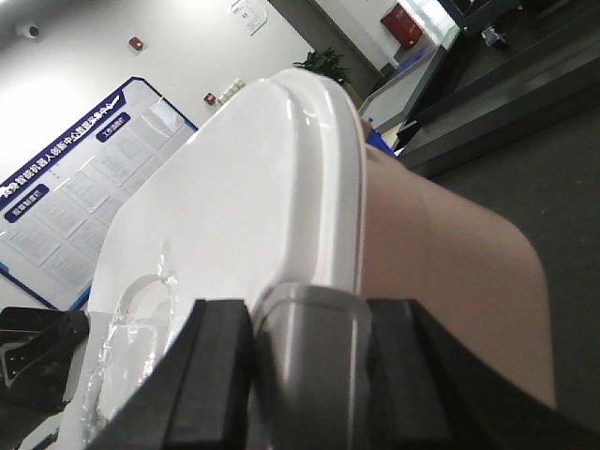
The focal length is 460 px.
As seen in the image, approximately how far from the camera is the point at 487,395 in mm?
72

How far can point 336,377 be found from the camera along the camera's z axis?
96 millimetres

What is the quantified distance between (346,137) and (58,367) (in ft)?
0.950

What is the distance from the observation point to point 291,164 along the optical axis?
0.141 meters

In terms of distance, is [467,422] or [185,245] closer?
[467,422]

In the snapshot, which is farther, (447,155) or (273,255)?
(447,155)

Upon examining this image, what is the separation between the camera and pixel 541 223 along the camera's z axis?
65.0 cm

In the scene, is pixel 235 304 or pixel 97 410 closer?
pixel 235 304

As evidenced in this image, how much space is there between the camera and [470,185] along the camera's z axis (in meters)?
0.854

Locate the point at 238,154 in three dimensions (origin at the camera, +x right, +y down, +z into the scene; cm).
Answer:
(-2.3, -2.1, 17.7)

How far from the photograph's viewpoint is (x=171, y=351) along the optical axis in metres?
0.088

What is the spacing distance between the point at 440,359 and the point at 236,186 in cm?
10.3

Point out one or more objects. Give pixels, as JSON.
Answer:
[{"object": "blue notice board", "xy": [85, 178]}]

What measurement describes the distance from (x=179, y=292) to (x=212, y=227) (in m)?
0.028

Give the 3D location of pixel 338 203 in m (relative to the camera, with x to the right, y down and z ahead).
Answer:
(0.011, -0.002, 0.136)

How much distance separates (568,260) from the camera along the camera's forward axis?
567mm

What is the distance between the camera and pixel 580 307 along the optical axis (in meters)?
0.515

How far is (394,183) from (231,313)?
7.9 cm
